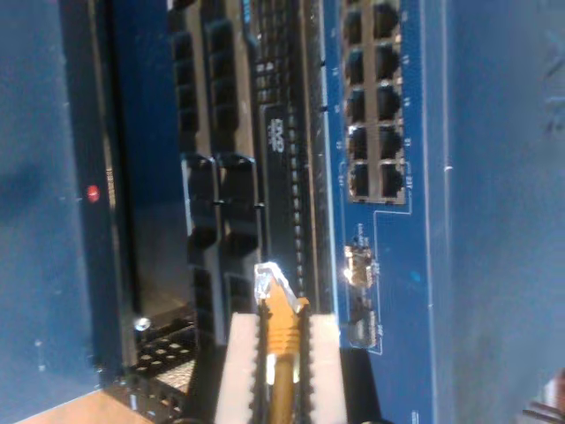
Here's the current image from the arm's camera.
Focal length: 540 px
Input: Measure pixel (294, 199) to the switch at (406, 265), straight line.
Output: Approx. 5.3 cm
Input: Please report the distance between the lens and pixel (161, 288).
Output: Approx. 40.3 cm
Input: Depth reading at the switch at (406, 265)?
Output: Approx. 20.0 cm
